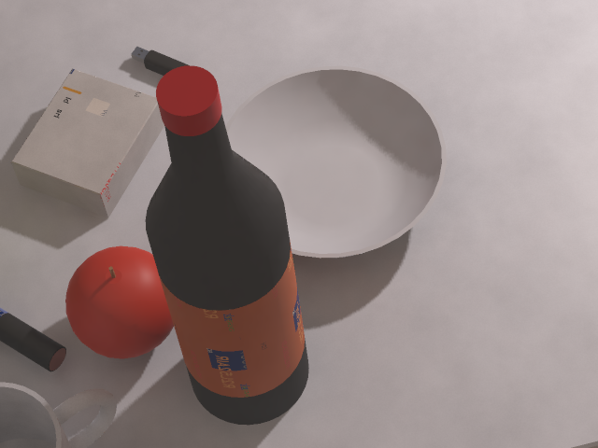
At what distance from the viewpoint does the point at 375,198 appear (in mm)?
1084

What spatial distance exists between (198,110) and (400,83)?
0.35 metres

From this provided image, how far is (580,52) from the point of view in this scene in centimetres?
114.1

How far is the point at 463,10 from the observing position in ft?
3.83

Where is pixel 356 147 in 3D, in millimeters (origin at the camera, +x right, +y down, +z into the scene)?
(40, -53, 1108)

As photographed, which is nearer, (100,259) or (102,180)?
(100,259)

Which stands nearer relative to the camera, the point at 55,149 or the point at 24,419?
the point at 24,419

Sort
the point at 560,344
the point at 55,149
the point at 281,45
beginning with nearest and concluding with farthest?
the point at 560,344 → the point at 55,149 → the point at 281,45

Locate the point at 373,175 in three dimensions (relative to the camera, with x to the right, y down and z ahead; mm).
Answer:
(50, -33, 1094)

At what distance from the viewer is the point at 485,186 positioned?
1.09 meters

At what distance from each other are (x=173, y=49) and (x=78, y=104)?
0.309ft

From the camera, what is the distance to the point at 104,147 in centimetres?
109.2

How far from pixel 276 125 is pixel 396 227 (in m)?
0.12

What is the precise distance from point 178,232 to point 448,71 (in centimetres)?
36.3

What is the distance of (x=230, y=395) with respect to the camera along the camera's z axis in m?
0.97

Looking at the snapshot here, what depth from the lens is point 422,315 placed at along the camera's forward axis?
104.0 cm

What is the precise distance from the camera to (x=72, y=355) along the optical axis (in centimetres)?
104.3
